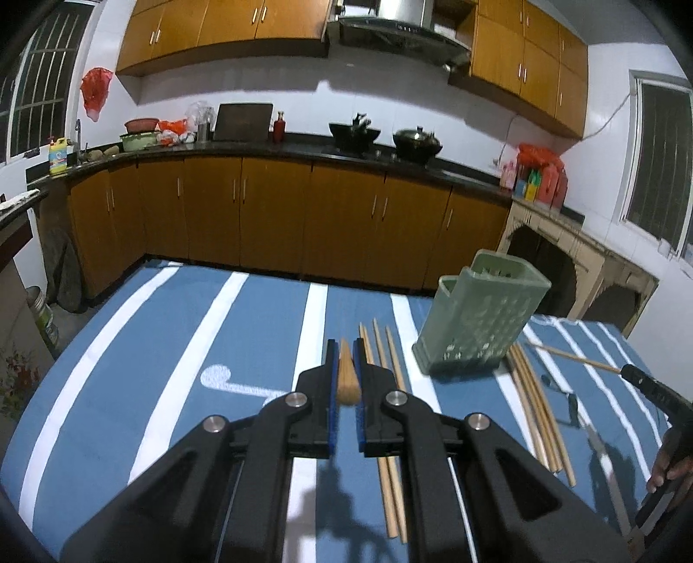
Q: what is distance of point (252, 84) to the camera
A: 143 centimeters or so.
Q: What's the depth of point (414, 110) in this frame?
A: It's about 156 centimeters away.
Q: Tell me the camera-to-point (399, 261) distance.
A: Maybe 155 centimeters.
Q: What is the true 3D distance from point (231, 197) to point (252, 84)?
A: That's roughly 96 centimeters.
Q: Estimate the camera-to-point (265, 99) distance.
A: I'd say 150 centimeters.
